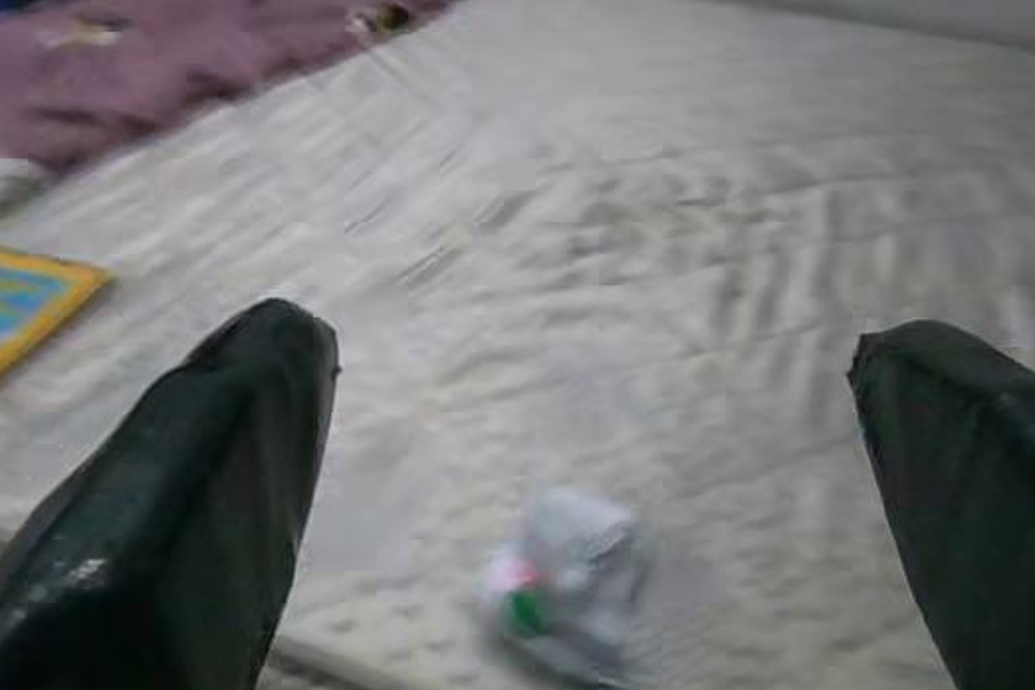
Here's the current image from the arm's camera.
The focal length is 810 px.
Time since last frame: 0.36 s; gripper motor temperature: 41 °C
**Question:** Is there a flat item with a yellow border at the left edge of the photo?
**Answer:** Yes, there is.

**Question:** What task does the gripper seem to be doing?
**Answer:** It seems to be reaching to pick up a small crumpled item from the pale fabric.

**Question:** Find the true width of the small crumpled wrapper located at x=564, y=585. Report lengths in centimetres. Number only.
**Answer:** 6.6

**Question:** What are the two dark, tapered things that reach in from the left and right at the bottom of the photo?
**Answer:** Gripper fingers

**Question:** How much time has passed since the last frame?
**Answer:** 0.36 s have passed since the last frame.

